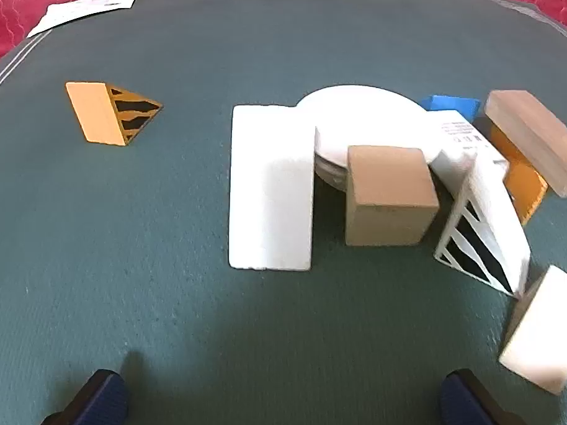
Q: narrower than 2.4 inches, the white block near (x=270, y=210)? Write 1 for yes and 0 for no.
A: 1
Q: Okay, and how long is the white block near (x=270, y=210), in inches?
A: 2.3 inches
